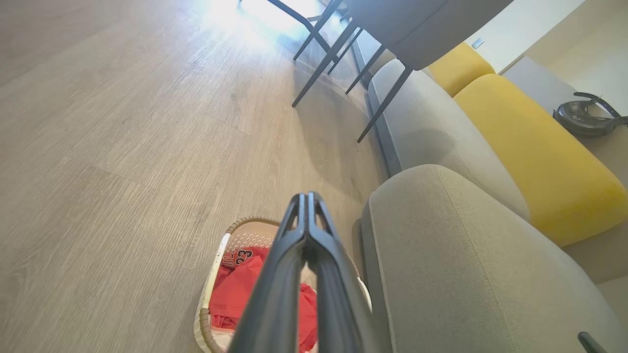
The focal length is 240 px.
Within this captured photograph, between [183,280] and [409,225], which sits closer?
[183,280]

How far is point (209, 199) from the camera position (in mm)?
590

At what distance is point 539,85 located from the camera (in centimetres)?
173.5

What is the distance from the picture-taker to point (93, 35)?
0.697m

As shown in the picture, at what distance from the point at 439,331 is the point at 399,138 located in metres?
0.893

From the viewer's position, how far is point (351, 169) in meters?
1.036

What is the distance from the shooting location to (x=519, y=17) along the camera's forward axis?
2.064 meters

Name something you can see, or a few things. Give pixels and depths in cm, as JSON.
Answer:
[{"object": "basket", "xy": [242, 225], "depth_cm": 43.5}, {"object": "yellow cushion", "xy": [529, 151], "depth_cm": 128.2}]

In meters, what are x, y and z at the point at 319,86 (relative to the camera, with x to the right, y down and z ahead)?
(0.039, -0.472, 1.378)

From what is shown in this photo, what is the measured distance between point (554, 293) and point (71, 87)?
1189mm

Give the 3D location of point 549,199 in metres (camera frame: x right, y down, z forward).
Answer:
(1.174, 0.154, 1.137)

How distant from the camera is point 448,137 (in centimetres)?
97.6

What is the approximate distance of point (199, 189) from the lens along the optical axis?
590 mm

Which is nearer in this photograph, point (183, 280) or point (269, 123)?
point (183, 280)

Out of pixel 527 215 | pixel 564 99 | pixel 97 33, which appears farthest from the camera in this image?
pixel 564 99

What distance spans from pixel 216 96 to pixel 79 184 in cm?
49.3

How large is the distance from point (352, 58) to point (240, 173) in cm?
183.6

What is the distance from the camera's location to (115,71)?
66.3 cm
